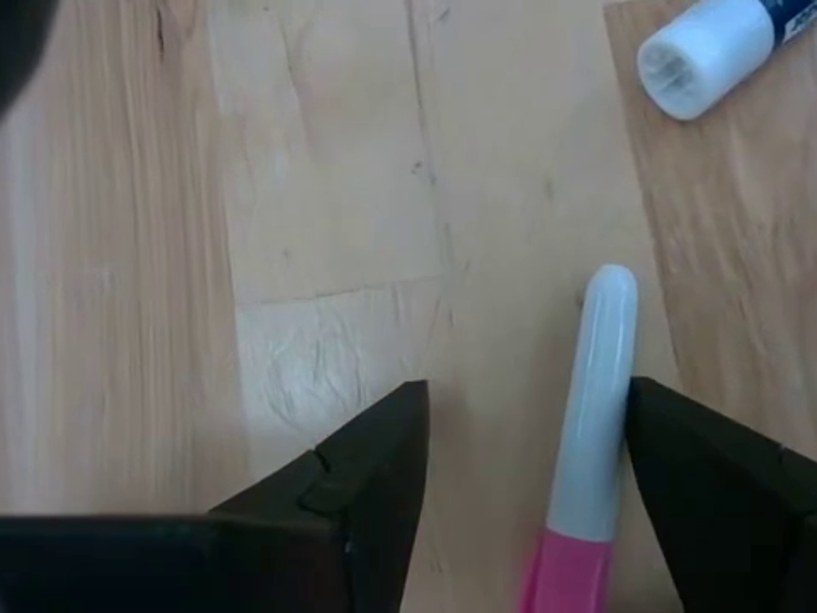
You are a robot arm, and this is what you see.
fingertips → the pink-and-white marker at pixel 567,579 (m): 0.032
